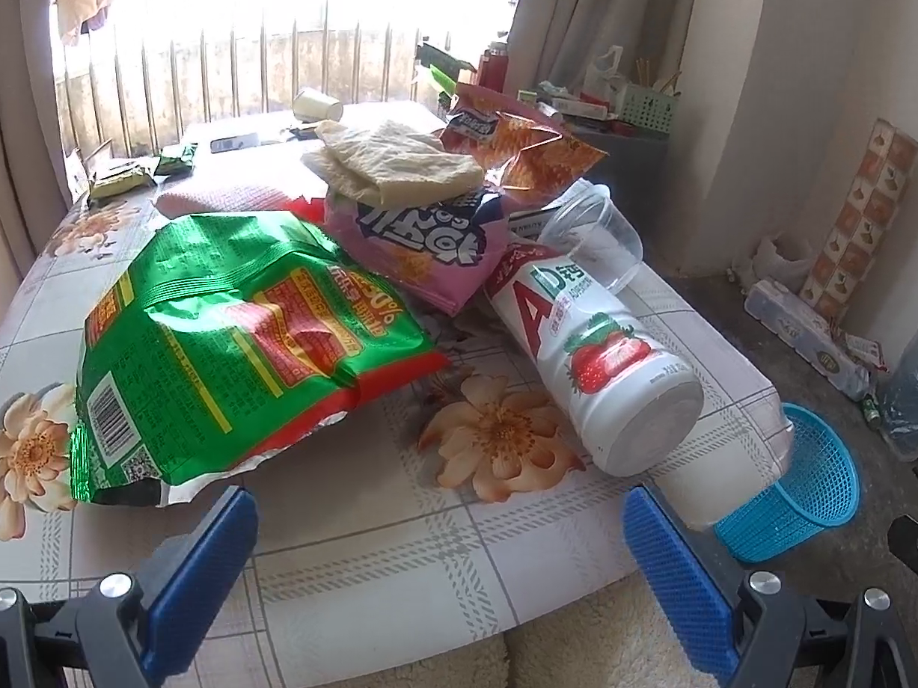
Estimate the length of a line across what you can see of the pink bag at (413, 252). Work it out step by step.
Actual span ≈ 9.3 cm
Opposite edges: (351, 255), (507, 250)
Span in the image = √((507 − 351)² + (255 − 250)²) = 156 px
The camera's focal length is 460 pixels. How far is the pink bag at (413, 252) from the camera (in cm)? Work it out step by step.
Depth = focal length × actual span ÷ span in the image = 460 × 9.3 ÷ 156 = 27.4 cm
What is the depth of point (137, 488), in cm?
16.8
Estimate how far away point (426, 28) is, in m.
1.782
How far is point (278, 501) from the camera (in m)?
0.201
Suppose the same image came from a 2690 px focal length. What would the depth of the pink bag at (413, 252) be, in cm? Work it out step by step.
Depth = focal length × actual span ÷ span in the image = 2690 × 9.3 ÷ 156 = 160.4 cm
